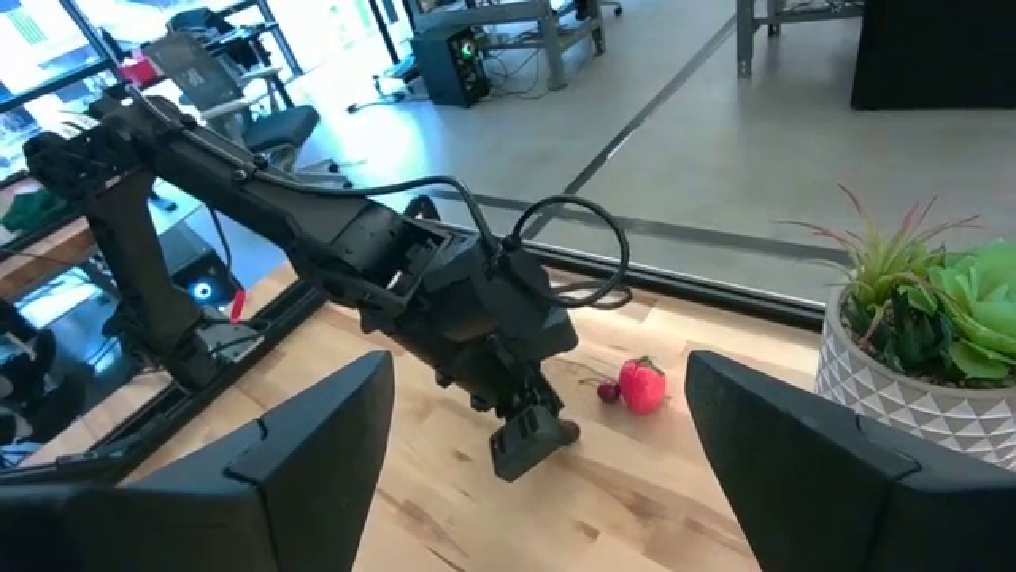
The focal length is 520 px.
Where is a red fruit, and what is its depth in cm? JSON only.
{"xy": [640, 380], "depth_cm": 47.7}
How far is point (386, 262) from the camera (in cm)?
37.2
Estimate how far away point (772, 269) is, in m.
1.85
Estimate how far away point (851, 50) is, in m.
2.96
